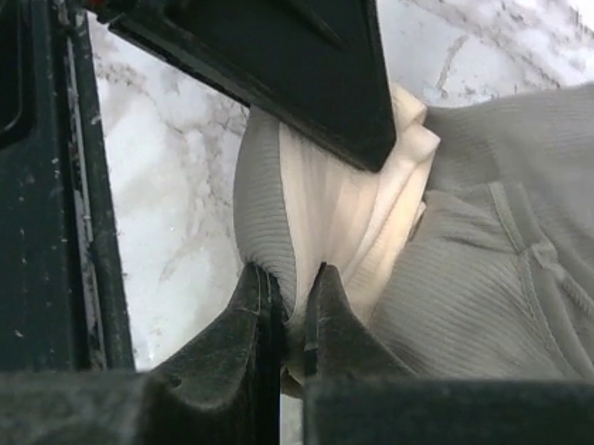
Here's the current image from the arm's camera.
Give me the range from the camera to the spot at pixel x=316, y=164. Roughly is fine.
15 cm
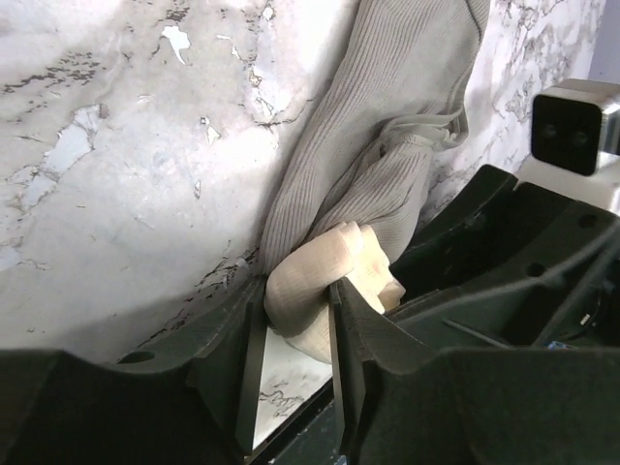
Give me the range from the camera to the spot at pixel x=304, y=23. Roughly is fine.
14 cm
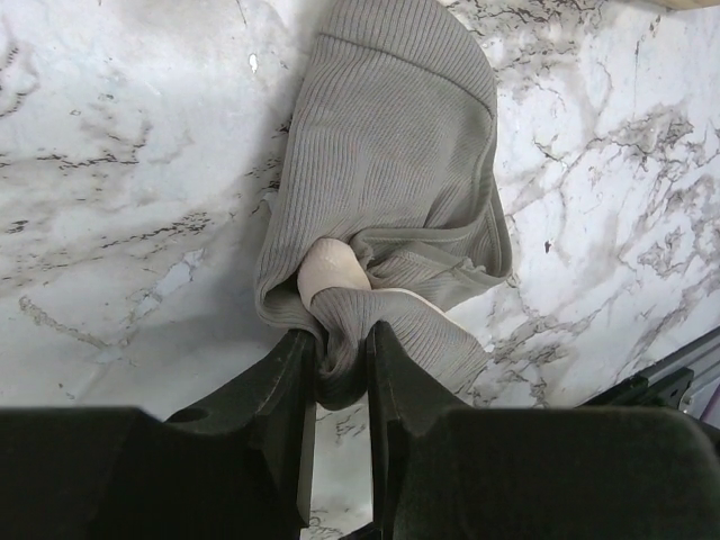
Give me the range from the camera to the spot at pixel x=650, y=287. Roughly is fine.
35 cm
